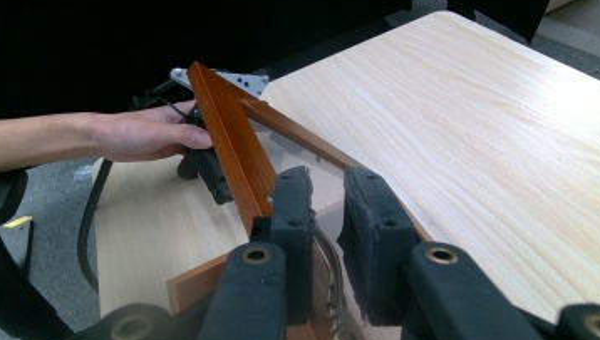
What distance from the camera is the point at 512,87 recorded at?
451mm

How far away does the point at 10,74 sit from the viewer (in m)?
0.737

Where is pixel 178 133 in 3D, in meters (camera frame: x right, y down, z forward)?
(-0.113, -0.034, 0.336)

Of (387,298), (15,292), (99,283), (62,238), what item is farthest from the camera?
(62,238)

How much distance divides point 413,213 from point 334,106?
0.197m

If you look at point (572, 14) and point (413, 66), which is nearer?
point (413, 66)

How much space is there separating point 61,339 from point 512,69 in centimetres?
73.5

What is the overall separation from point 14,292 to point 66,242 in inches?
39.58

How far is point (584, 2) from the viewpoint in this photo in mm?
1744

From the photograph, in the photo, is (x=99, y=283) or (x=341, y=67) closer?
(x=99, y=283)

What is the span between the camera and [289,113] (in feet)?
1.631

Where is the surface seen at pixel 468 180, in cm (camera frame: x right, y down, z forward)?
(17.1, 1.0, 37.1)

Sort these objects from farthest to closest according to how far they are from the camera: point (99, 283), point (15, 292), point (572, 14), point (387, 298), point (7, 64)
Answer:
point (572, 14), point (7, 64), point (15, 292), point (99, 283), point (387, 298)

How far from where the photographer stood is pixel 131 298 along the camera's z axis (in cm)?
34.9

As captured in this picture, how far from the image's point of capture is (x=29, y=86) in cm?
76.4

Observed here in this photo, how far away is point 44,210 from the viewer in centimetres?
143.9

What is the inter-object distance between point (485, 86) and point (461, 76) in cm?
3.5

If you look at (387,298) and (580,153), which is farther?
(580,153)

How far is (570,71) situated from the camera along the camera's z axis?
1.483 feet

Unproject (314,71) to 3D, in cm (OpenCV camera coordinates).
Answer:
(2.1, -15.0, 55.5)

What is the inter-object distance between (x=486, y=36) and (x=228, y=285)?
23.30 inches

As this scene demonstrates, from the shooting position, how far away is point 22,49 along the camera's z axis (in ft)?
2.378

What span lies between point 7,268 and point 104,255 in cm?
13.5
